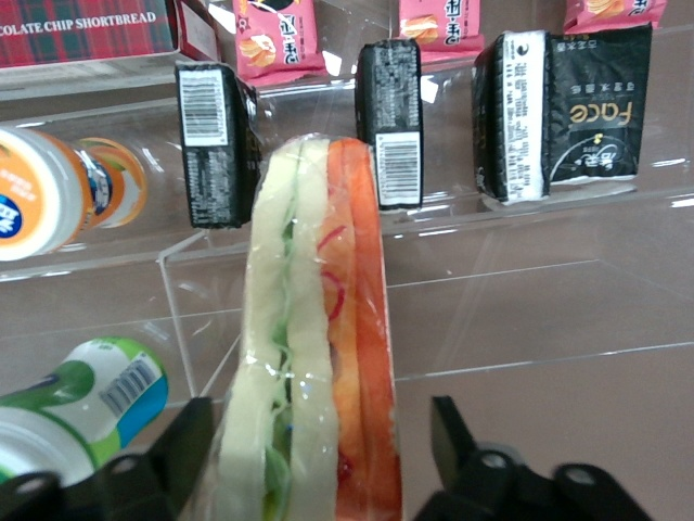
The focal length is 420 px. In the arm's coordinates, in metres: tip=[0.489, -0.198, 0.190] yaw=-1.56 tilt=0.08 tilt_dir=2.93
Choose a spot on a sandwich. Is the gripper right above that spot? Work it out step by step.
Sandwich: pixel (315, 338)
Going straight down, the gripper lands at: (325, 404)
Error right in the image ≈ -0.001 m
Error up in the image ≈ 0.034 m
Image right, in the arm's axes = (cos(yaw), sin(yaw)) = (cos(-1.56), sin(-1.56)) = (0.011, -1.000)
Image up, in the arm's axes = (-sin(yaw), cos(yaw)) = (1.000, 0.011)
Move = error right × image right + error up × image up = -0.001 × (0.011, -1.000) + 0.034 × (1.000, 0.011) = (0.034, 0.001) m
Target = tip + move = (0.489, -0.198) + (0.034, 0.001) = (0.523, -0.197) m
Length of the move = √(0.034² + 0.001²) = 0.034 m
Lined up (within 0.02 m)? 0.034 ≥ 0.02, so no
